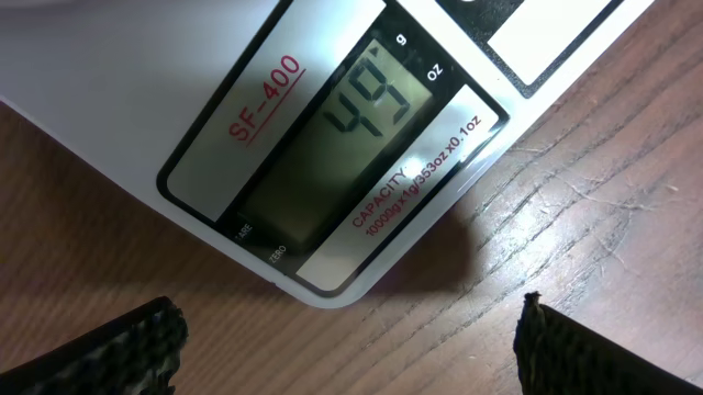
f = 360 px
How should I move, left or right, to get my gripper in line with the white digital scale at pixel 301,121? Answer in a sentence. In the photo, the white digital scale at pixel 301,121 is found to the left of the gripper.
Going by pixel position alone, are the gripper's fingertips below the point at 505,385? No.
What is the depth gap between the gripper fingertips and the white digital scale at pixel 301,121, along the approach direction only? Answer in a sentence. To be level with the white digital scale at pixel 301,121, the gripper must still advance 1.2 cm.
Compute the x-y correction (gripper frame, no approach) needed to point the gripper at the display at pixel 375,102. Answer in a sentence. The alignment correction needed for the display at pixel 375,102 in the gripper's frame is 0.6 cm right and 5.6 cm up.
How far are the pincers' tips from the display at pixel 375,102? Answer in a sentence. The display at pixel 375,102 is located 5.7 cm from the end effector's fingertips.
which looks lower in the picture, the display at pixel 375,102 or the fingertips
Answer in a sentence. In the picture, the fingertips appear lower than the display at pixel 375,102.
